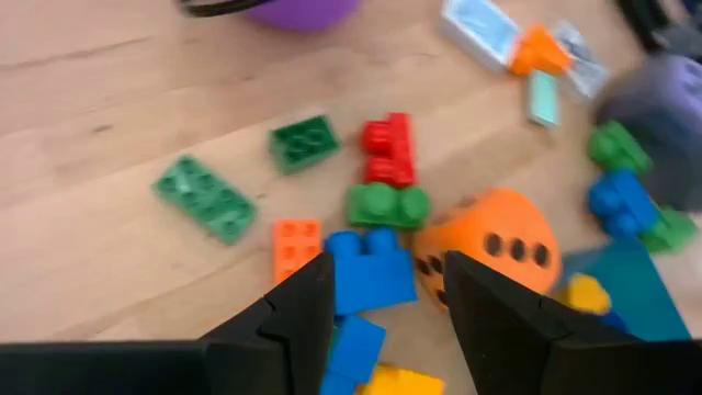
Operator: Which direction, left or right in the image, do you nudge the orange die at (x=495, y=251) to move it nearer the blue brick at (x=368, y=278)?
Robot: Left.
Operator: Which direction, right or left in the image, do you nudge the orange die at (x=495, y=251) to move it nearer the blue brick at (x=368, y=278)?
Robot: Left.
